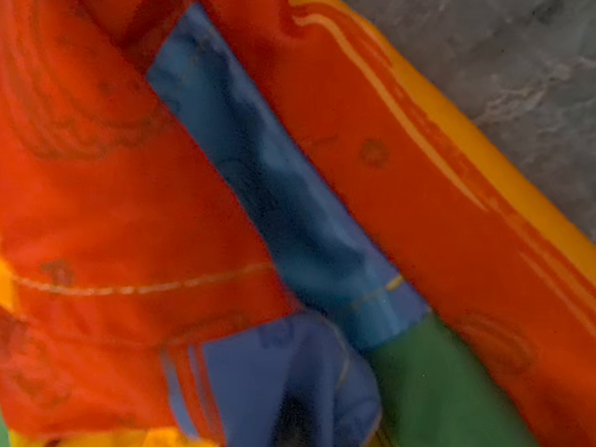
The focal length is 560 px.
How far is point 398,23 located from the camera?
111 mm

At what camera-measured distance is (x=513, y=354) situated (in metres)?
0.105

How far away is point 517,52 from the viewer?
101 millimetres

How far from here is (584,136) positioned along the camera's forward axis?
0.333 feet

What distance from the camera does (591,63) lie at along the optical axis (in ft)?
0.315

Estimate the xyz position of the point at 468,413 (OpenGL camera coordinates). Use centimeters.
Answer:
(2.8, -2.9, -10.5)

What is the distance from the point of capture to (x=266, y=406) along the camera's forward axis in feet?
0.271

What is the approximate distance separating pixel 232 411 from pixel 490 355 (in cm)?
5.0

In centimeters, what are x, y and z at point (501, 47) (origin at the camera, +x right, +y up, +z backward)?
(3.7, 3.1, -10.2)

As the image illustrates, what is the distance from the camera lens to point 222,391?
0.272 feet

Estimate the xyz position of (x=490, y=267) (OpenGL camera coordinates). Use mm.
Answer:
(33, -6, -102)

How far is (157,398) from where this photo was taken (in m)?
0.085

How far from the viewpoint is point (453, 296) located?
10.6 cm
